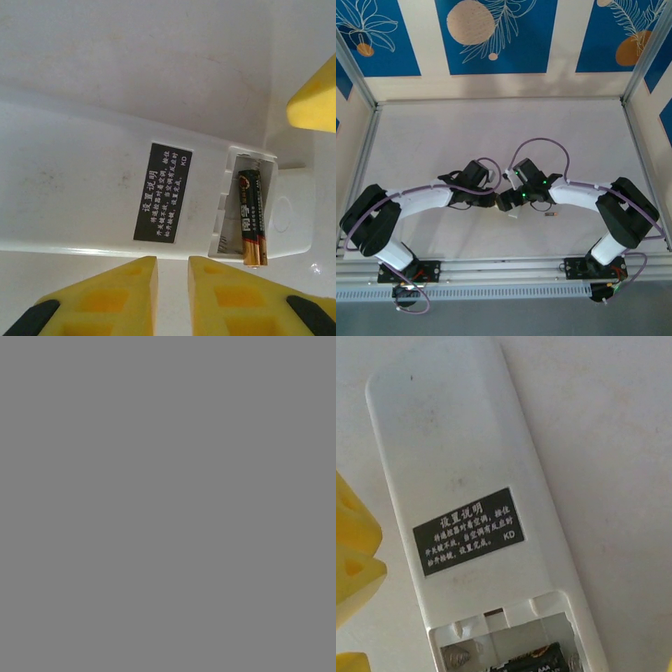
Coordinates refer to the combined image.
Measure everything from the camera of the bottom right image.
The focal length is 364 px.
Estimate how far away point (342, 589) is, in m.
0.084
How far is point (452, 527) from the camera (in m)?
0.118
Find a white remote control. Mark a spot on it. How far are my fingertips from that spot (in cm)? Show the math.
Where the fingertips would meet: at (517, 671), depth ≈ 9.4 cm
White remote control: at (459, 459), depth ≈ 11.8 cm
Ahead = object depth − fingertip depth = 11.8 − 9.4 = 2.4 cm
Right of the fingertips ≈ -1.9 cm
Down from the fingertips ≈ -6.0 cm
Total distance = √(ahead² + right² + down²) = √(2.4² + (-1.9)² + (-6.0)²) = 6.7 cm
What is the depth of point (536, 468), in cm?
11.4
